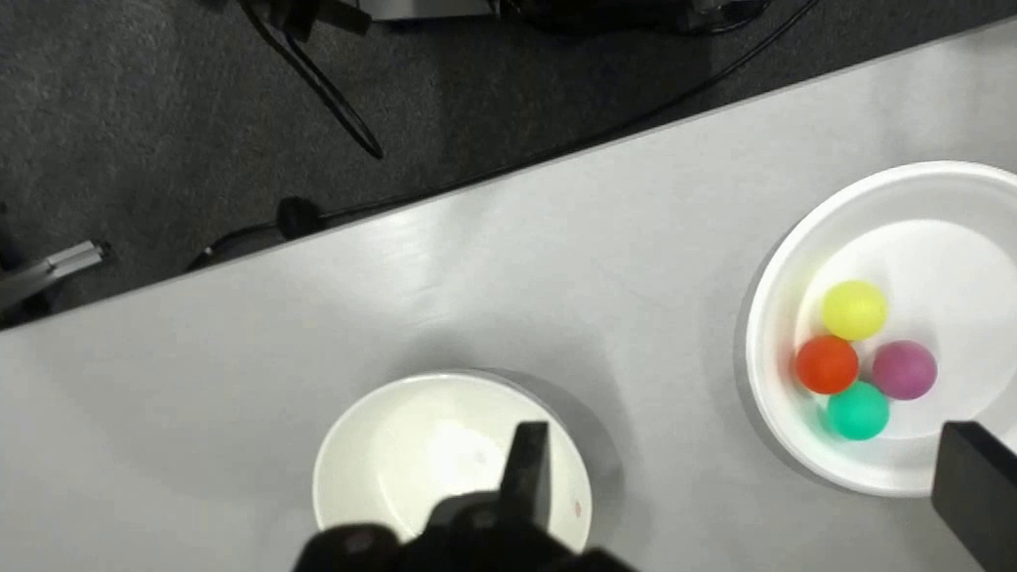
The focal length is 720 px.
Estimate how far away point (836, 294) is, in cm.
45.7
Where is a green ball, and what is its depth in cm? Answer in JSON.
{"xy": [858, 410], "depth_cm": 45.2}
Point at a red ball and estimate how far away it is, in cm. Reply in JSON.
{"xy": [828, 365], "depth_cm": 45.2}
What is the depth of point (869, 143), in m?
0.453
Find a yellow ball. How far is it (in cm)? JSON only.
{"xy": [855, 309], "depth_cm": 44.8}
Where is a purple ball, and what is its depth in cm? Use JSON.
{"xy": [906, 369], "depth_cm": 44.8}
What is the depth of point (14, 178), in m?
1.256
